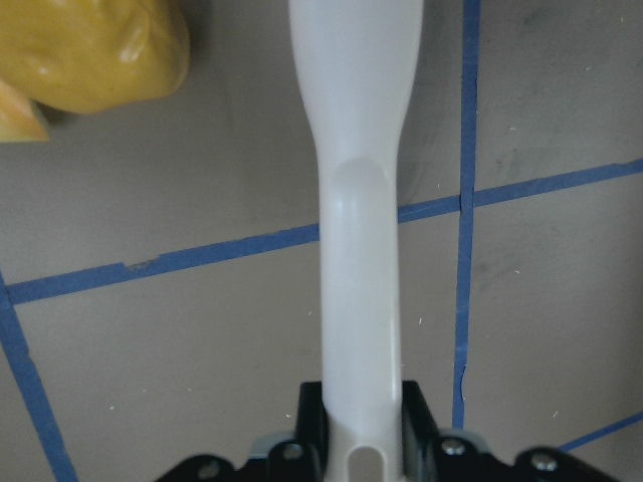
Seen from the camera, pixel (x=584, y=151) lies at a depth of 29 centimeters.
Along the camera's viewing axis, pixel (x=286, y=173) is 23 centimeters out.
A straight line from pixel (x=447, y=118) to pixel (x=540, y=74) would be 6 centimeters long.
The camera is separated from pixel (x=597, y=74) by 27 centimeters.
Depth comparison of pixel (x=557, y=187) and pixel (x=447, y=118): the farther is pixel (x=557, y=187).
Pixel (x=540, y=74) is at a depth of 26 centimeters.
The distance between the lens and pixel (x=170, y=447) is 26 centimeters.
